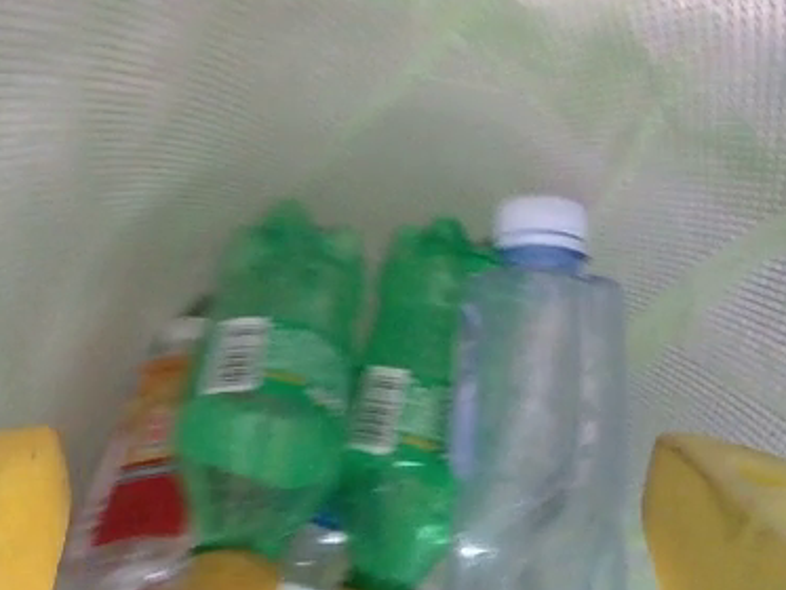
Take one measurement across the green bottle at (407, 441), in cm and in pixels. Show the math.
True size ≈ 3.4 cm
Edge pixels: (351, 434), (445, 447)
Size in the image = √((445 - 351)² + (447 - 434)²) = 95 px
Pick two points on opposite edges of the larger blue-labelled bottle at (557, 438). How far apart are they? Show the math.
True size ≈ 5.7 cm
Edge pixels: (451, 437), (624, 439)
Size in the image = √((624 - 451)² + (439 - 437)²) = 173 px
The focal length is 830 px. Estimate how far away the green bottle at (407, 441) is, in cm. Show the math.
Depth = focal length · true size / size in the image = 830 · 3.4 / 95 = 29.7 cm
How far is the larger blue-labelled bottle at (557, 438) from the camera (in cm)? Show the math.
Depth = focal length · true size / size in the image = 830 · 5.7 / 173 = 27.3 cm
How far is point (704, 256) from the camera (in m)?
0.250
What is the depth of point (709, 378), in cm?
24.8
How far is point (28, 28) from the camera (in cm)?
16.7
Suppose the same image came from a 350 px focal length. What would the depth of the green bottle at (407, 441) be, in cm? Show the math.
Depth = focal length · true size / size in the image = 350 · 3.4 / 95 = 12.5 cm
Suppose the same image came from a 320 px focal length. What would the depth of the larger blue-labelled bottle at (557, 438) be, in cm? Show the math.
Depth = focal length · true size / size in the image = 320 · 5.7 / 173 = 10.5 cm
